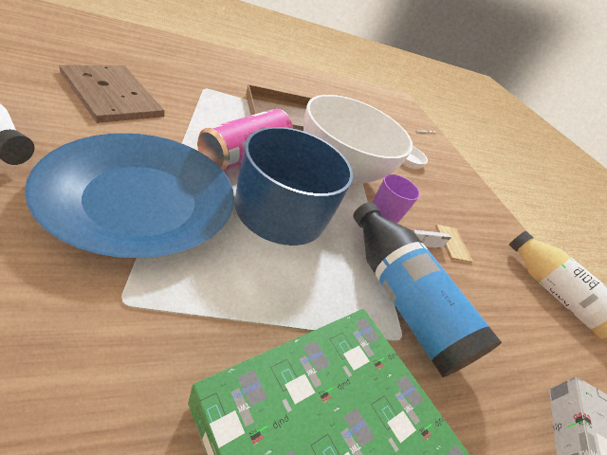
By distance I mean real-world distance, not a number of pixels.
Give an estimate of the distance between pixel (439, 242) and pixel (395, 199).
0.10 metres
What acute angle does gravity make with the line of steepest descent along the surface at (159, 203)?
90 deg
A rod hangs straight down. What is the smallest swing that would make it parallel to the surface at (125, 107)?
90 deg
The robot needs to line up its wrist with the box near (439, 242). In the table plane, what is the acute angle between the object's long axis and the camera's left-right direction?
11 deg
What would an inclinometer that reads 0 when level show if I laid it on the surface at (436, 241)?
89 deg
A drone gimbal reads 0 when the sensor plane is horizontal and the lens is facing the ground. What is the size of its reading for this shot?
49 deg
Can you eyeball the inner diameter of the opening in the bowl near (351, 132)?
0.15 metres
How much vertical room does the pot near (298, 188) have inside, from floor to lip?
0.07 metres
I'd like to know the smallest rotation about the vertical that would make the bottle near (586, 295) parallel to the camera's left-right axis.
56 deg
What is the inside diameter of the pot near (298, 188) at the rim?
0.11 metres
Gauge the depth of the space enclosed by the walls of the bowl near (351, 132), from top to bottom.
0.07 metres
